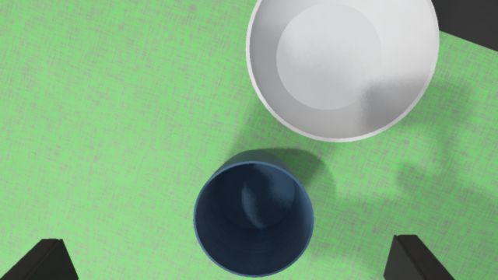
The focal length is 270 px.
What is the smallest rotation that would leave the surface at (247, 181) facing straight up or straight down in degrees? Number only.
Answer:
0
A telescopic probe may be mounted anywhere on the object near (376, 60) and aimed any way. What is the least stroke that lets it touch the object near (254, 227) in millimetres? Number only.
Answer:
25
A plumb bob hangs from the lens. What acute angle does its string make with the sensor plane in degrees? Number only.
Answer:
84
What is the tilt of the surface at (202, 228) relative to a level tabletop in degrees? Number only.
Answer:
89
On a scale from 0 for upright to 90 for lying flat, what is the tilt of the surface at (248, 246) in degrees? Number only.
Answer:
2
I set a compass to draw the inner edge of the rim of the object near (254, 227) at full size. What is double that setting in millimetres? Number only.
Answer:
76
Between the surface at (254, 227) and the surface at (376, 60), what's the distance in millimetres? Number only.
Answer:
181
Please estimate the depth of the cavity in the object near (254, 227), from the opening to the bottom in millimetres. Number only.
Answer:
67
